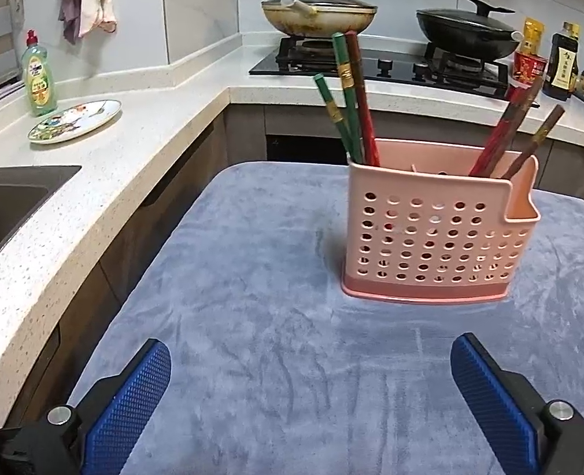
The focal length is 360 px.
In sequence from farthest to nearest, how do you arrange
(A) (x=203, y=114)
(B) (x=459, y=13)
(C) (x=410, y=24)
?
(C) (x=410, y=24) → (B) (x=459, y=13) → (A) (x=203, y=114)

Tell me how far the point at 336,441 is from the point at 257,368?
0.09 meters

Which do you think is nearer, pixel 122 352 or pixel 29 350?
pixel 29 350

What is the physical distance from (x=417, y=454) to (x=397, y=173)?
0.22 m

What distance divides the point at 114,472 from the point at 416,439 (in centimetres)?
23.6

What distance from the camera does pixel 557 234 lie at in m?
0.41

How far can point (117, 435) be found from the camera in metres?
0.07

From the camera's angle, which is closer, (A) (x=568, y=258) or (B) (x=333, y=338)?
(B) (x=333, y=338)

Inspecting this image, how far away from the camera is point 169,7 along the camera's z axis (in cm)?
64.4

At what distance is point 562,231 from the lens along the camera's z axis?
0.41 metres

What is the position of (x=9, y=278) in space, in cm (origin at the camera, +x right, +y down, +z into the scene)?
(-28.6, 4.2, 27.3)

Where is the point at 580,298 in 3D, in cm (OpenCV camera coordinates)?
(34.1, 7.4, 31.6)

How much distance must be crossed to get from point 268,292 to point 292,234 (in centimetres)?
9.7

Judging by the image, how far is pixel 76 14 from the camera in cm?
58.6

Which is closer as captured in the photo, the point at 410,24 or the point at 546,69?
the point at 546,69

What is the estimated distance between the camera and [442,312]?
0.33 m

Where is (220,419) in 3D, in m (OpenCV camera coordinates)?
(-0.059, 0.144, 0.253)

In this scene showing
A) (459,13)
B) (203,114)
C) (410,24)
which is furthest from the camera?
(410,24)

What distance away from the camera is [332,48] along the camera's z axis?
89.7cm

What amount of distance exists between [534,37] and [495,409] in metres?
1.42

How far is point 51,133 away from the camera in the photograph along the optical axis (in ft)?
1.78

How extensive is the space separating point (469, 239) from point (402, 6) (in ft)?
3.66

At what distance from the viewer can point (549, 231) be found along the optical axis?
0.41 m
